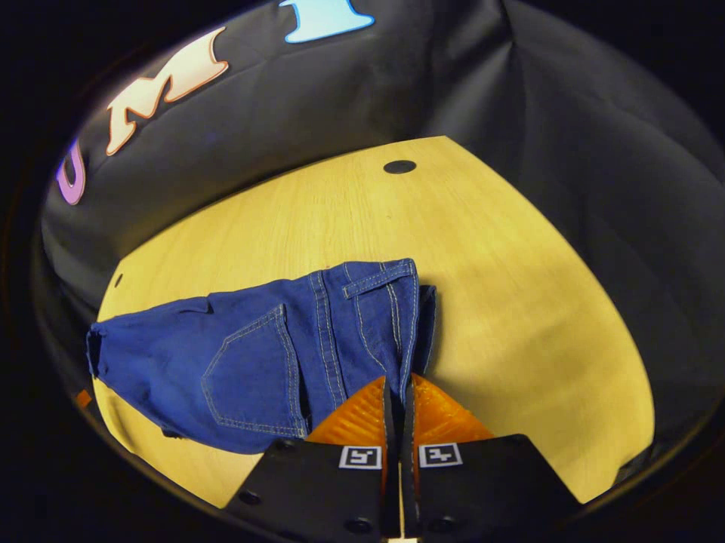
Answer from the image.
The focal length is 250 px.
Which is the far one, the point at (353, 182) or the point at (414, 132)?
the point at (414, 132)
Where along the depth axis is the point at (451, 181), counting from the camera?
12.4 in
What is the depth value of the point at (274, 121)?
14.5 in
